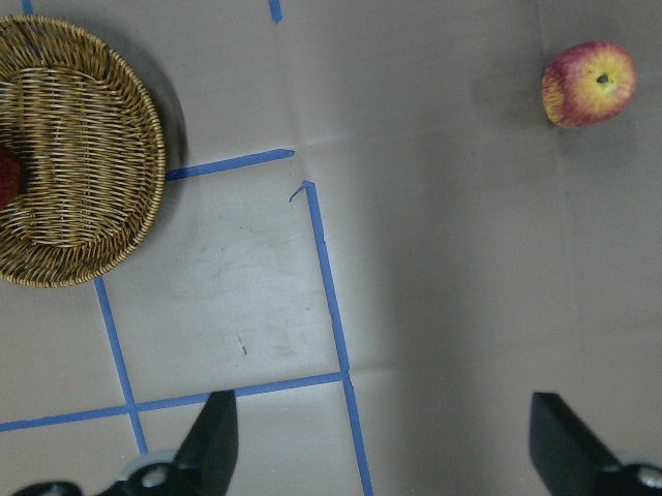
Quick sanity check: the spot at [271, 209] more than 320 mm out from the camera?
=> Yes
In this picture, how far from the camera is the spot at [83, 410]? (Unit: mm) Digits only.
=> 540
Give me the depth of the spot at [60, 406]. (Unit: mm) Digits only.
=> 540
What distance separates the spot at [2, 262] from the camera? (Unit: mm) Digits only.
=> 481
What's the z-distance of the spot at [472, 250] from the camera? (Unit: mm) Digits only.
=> 484
